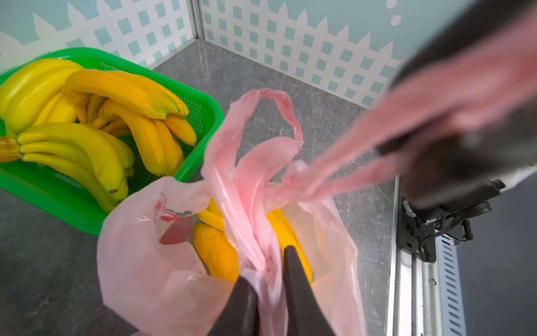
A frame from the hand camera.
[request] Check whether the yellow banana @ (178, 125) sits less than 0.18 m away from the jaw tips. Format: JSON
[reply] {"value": false}
